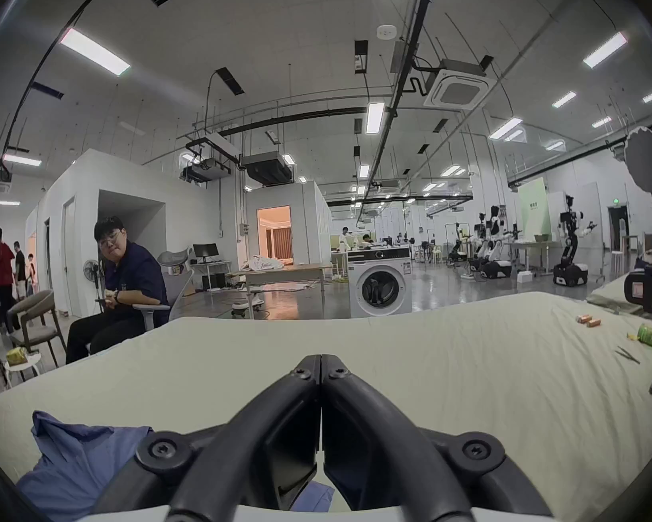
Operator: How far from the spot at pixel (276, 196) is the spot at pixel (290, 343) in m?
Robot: 6.93 metres
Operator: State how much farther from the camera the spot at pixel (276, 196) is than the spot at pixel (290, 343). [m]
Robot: 6.33 metres
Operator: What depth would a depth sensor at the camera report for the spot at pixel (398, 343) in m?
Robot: 0.66 metres
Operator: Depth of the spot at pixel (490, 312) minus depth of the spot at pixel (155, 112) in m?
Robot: -3.57 metres
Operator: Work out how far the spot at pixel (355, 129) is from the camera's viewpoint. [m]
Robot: 7.35 metres
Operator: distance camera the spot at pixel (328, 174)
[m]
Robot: 8.78 metres
